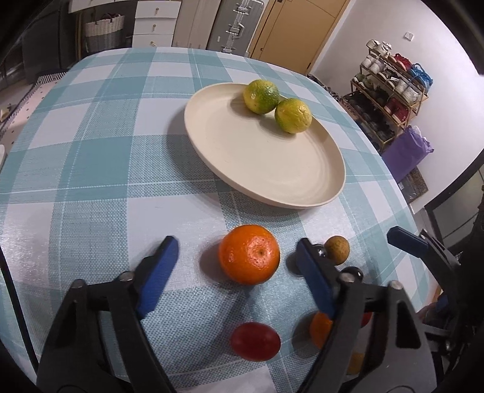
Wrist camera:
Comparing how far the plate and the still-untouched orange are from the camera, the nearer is the still-untouched orange.
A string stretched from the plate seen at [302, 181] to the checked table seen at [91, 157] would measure 8 in.
